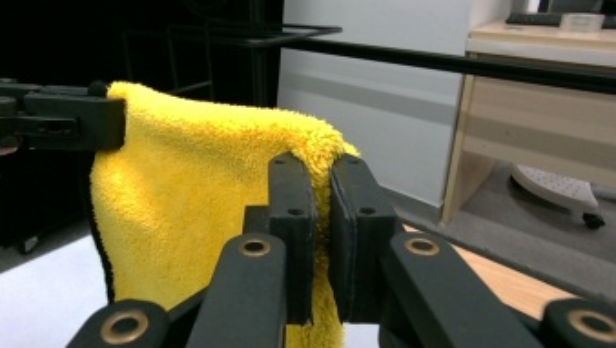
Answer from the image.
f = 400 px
Q: Which lies at the greater depth: point <370, 155> or point <236, 252>?
A: point <370, 155>
Q: For this photo, is point <194, 75> or point <126, 319> closer to the camera?
A: point <126, 319>
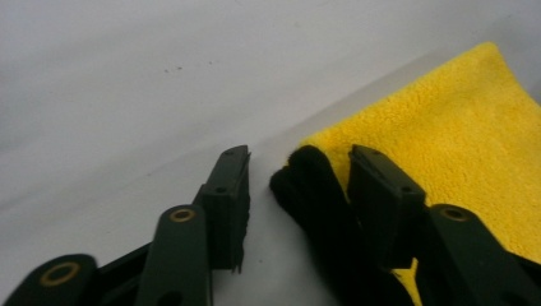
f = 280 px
Q: Which lies at the greater depth: point <88, 46> or point <111, 278>?
A: point <88, 46>
Q: For this photo, is point <190, 115> or point <137, 205> closer to the camera?
A: point <137, 205>
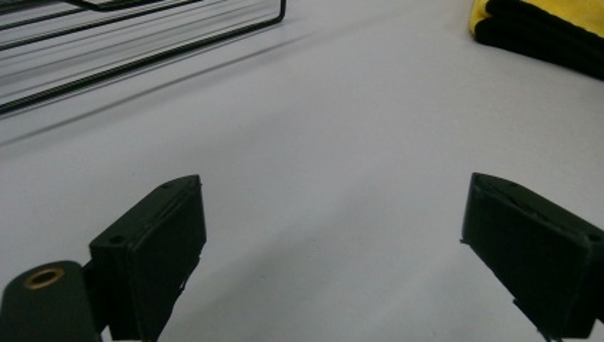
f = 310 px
Q: Which lies at the greater depth: point <574, 63> or point <255, 261>?
A: point <574, 63>
Q: For this photo, is point <366, 124> or point <237, 328> closer to the camera?
A: point <237, 328>
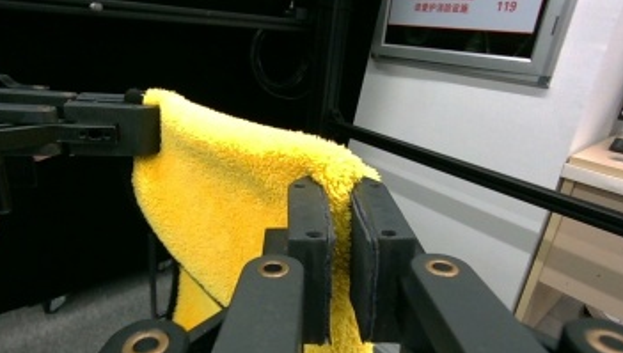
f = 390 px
Q: Which lies at the greater depth: point <295, 185> or point <315, 94>?
A: point <315, 94>
Q: For this photo, is point <348, 295> or point <334, 116> closer to the camera?
A: point <348, 295>
